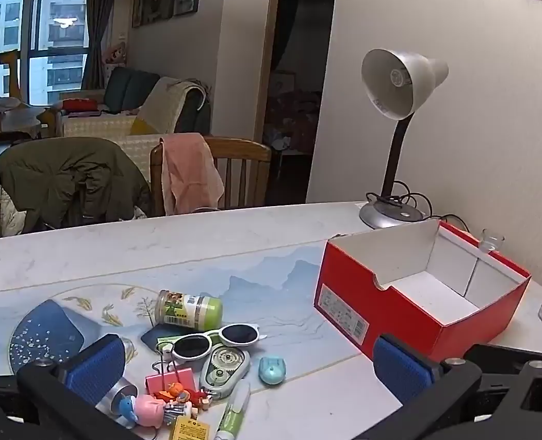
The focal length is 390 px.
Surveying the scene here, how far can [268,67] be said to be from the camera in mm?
2304

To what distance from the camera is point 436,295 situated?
2.032 feet

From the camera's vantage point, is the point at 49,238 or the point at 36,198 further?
the point at 36,198

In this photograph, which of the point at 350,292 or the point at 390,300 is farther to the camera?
the point at 350,292

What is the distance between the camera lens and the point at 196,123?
225.3cm

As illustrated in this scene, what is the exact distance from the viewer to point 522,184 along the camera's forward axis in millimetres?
798

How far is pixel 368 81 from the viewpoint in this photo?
716mm

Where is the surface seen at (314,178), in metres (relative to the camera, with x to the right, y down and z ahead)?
(0.171, -0.163, 1.502)

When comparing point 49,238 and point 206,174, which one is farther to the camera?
point 206,174

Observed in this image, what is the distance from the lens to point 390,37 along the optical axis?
1077mm

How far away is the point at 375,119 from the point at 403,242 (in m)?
0.693

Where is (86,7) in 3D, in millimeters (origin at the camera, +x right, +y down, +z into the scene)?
(-2190, -2646, 3808)

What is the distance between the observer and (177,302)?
1.505ft

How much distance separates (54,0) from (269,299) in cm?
490.3

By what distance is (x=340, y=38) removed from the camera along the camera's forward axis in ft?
4.168

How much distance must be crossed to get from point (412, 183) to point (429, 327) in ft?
2.622

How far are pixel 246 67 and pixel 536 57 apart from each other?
1799mm

